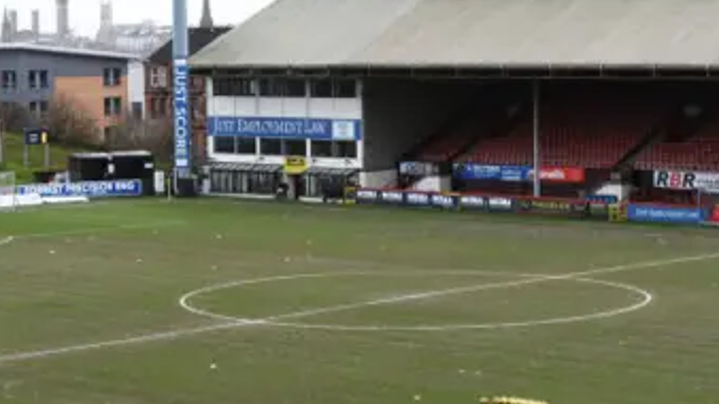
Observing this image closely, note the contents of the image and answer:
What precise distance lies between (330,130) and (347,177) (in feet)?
8.17

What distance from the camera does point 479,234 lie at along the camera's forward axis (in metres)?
55.6

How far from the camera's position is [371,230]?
57.2m

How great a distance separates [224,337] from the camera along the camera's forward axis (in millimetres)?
33449

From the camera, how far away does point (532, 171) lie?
67.4m

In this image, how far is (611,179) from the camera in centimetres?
6595

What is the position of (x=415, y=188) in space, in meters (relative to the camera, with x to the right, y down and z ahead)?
(2.52, -0.62, 71.06)

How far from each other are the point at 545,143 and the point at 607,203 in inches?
322

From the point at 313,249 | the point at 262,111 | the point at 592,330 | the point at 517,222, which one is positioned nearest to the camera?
the point at 592,330

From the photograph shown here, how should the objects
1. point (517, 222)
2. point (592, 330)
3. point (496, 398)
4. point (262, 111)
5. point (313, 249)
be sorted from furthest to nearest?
point (262, 111)
point (517, 222)
point (313, 249)
point (592, 330)
point (496, 398)

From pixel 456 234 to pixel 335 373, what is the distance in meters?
26.8

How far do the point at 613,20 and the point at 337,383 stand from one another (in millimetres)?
41054

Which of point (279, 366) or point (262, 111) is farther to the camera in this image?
point (262, 111)

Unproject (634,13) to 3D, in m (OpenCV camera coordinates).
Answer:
(11.46, -7.84, 66.28)

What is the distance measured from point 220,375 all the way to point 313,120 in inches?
1728

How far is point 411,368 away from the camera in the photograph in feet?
96.8

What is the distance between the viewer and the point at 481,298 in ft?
128

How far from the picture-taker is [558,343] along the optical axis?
106 feet

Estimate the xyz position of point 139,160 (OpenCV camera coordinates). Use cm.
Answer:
(-1051, -198, 7561)

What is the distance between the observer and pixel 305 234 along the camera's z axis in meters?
55.5

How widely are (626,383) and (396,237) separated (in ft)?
88.9

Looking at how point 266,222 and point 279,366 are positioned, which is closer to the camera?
point 279,366

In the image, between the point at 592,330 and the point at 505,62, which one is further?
the point at 505,62
